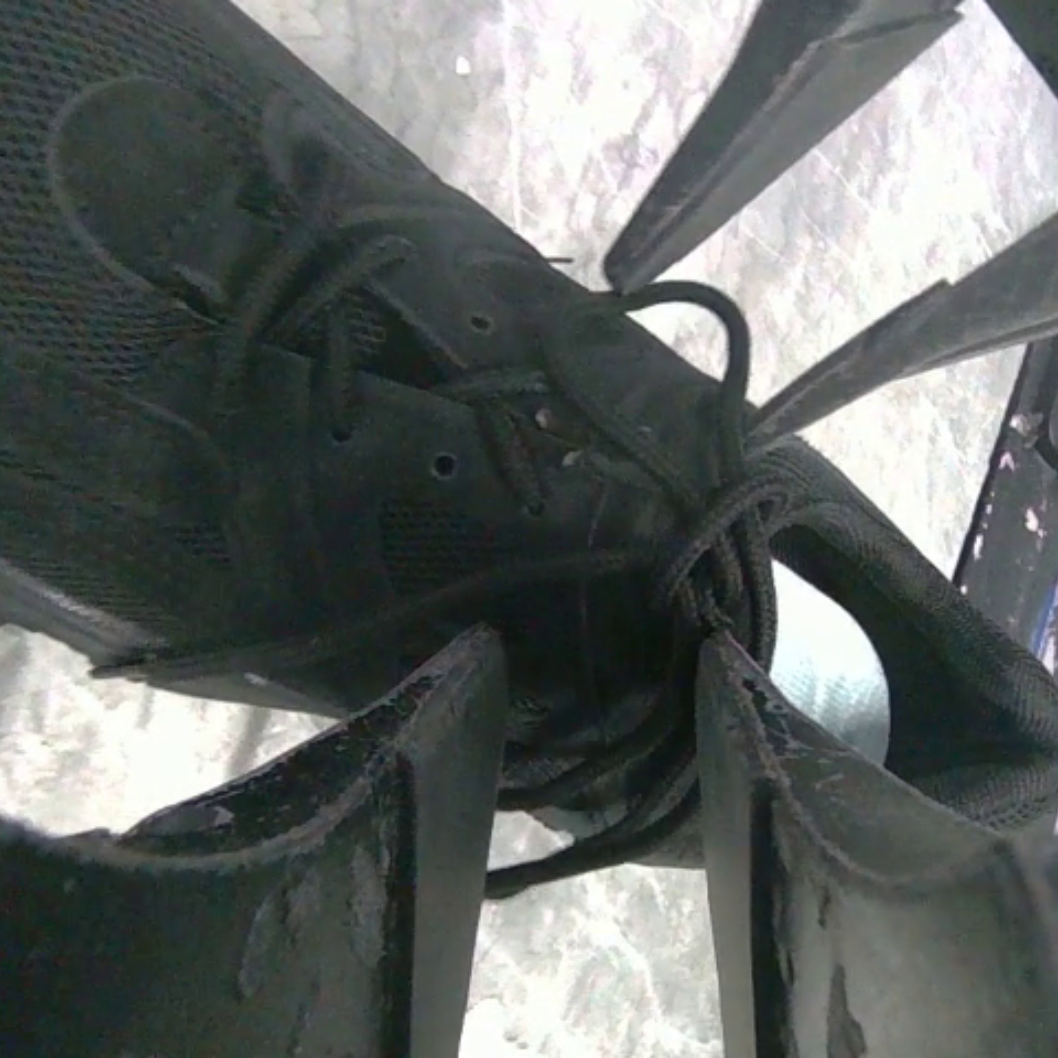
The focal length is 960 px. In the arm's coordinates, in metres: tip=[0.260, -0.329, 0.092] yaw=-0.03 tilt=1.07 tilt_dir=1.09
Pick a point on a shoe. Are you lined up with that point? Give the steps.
Shoe: pixel (150, 358)
Where the gripper would land, going straight down: (600, 646)
Gap right in the image: about -0.061 m
Gap up in the image: about 0.040 m
Image right, in the arm's axes = (cos(yaw), sin(yaw)) = (cos(-0.03), sin(-0.03)) = (1.000, -0.030)
Image up, in the arm's axes = (-sin(yaw), cos(yaw)) = (0.030, 1.000)
Move = gap right * image right + gap up * image up = -0.061 * (1.000, -0.030) + 0.040 * (0.030, 1.000) = (-0.060, 0.042) m
Target = tip + move = (0.260, -0.329) + (-0.060, 0.042) = (0.200, -0.287) m
Distance to move = sqrt((-0.060)^2 + 0.042^2) = 0.073 m
Lined up (within 0.02 m)? 0.073 >= 0.02, so no
